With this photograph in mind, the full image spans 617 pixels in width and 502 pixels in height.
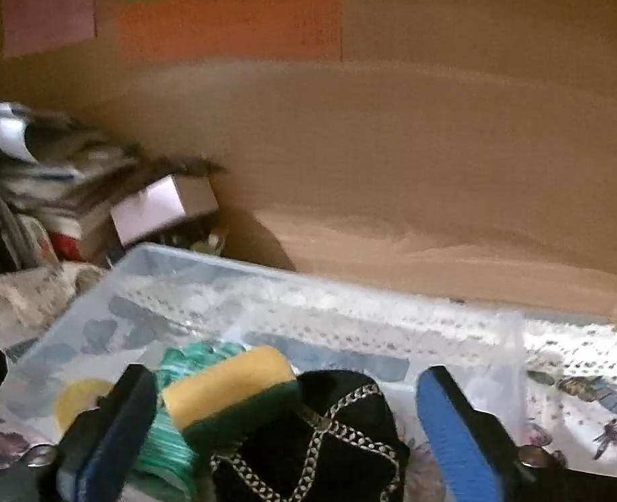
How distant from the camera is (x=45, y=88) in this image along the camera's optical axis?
36.6 cm

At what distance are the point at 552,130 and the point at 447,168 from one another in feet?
0.33

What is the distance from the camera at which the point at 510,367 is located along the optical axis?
0.19 meters

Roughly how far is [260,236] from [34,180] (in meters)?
0.22

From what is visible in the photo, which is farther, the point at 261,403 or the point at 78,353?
the point at 78,353

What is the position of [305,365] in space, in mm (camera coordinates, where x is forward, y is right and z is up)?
(284, -2, -80)

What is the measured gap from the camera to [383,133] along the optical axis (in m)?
0.33

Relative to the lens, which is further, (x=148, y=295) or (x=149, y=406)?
(x=148, y=295)

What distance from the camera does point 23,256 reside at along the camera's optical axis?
1.046 feet

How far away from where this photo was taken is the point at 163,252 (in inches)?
10.90

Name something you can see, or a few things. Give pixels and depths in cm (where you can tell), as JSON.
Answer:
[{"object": "yellow-and-green sponge", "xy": [233, 394], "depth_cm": 18.7}, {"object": "clear plastic bin", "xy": [310, 287]}]

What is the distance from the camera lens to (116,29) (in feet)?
1.06

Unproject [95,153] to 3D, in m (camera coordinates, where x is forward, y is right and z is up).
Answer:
(0.340, -0.195, 0.092)

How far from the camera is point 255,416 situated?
19.3 cm

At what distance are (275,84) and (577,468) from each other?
36.2 cm

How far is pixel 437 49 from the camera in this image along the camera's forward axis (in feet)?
0.94

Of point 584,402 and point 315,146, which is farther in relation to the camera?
point 315,146

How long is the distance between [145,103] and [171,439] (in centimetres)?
30.4
